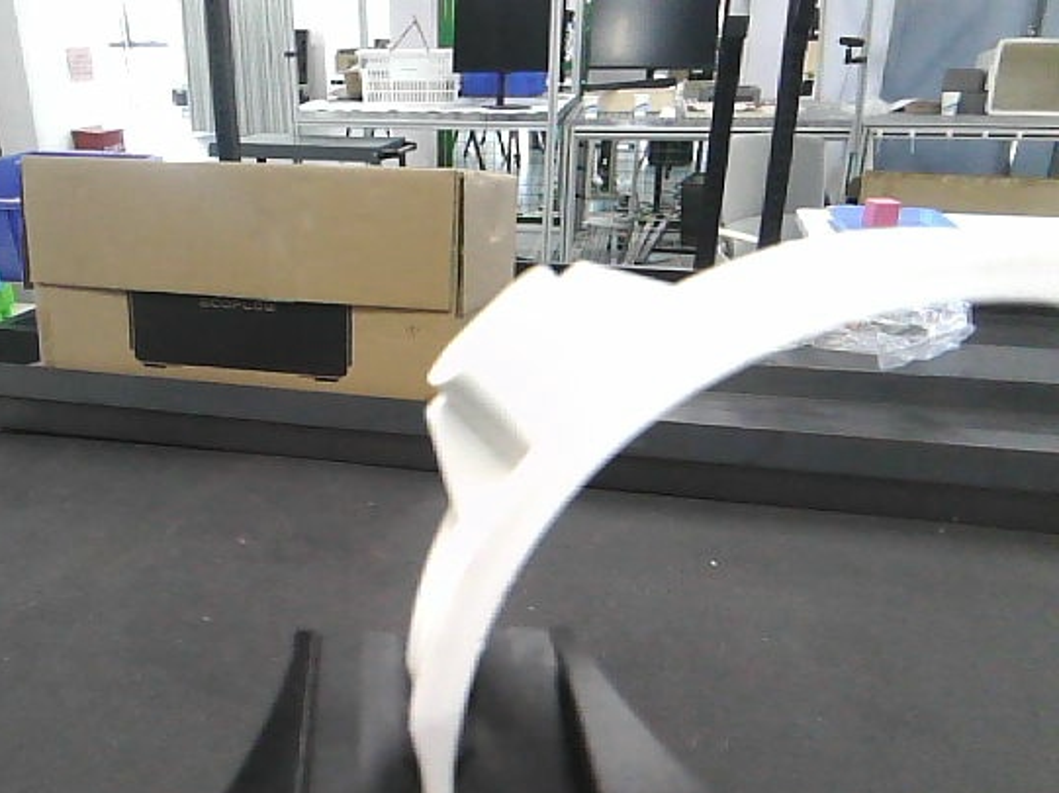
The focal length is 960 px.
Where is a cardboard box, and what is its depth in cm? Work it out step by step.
Location: (322, 279)
Endpoints: (262, 385), (271, 165)
Span in the image = √((271 − 262)² + (385 − 165)²) = 220 px
True span ≈ 21.6 cm
Distance from the camera = focal length × true span ÷ span in the image = 960 × 21.6 ÷ 220 = 94.3 cm
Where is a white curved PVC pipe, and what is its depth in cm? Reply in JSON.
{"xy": [574, 361], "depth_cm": 9.5}
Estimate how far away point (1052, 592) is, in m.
0.747
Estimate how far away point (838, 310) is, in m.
0.087
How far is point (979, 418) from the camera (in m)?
1.002
